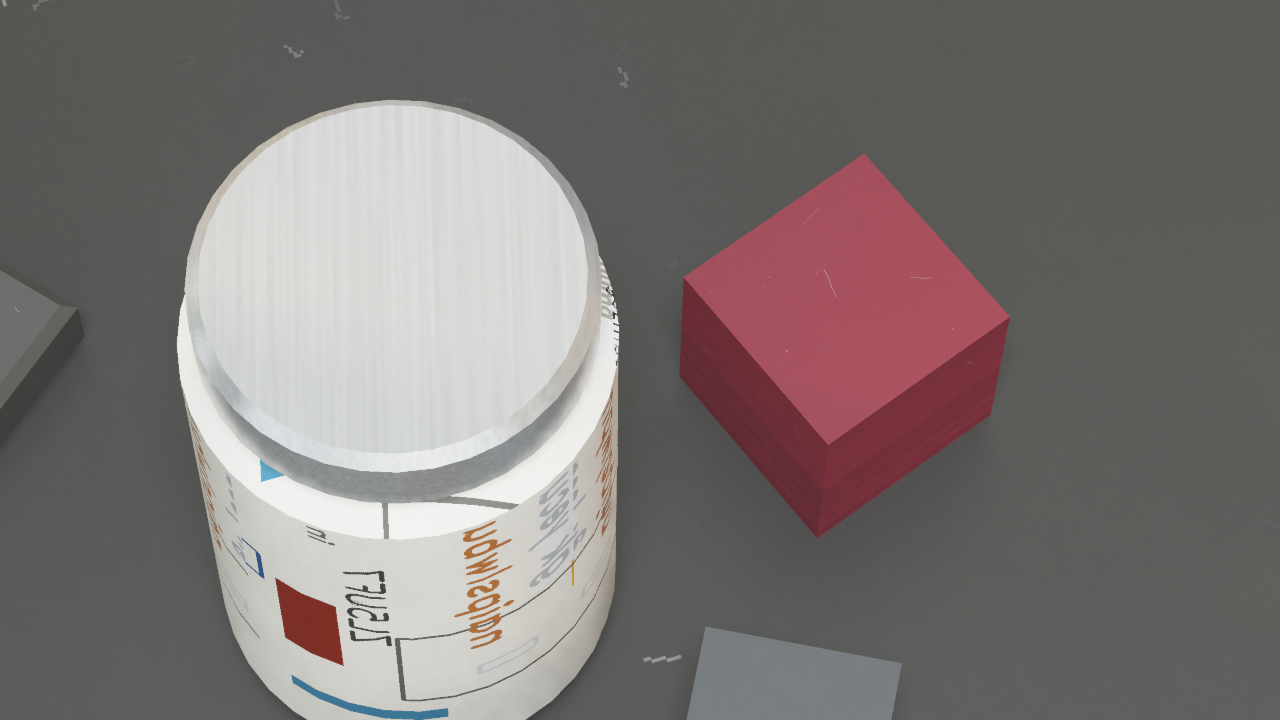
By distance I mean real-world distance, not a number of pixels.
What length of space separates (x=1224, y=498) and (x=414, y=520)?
0.557ft

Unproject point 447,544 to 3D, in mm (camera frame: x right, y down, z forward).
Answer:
(-28, 27, 639)

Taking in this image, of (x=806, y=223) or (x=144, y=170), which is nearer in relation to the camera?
(x=806, y=223)

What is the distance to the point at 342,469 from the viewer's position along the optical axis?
2.038 ft

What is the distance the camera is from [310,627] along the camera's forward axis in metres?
0.675

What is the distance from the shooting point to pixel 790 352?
0.710 meters

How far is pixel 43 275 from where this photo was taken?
0.758 metres

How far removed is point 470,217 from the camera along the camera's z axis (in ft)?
2.086

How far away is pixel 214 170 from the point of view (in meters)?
0.767

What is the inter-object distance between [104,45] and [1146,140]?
18.6 centimetres

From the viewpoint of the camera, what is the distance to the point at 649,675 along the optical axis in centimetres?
72.6

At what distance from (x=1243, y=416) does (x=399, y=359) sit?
7.27 inches

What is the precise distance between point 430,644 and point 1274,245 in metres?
0.180

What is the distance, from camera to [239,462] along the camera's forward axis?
639mm

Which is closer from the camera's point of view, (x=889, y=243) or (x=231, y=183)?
(x=231, y=183)

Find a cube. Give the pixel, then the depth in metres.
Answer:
(841, 344), 0.711 metres

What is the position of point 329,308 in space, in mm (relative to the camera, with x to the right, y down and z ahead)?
(-45, -7, 629)

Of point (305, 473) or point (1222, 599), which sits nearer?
point (305, 473)
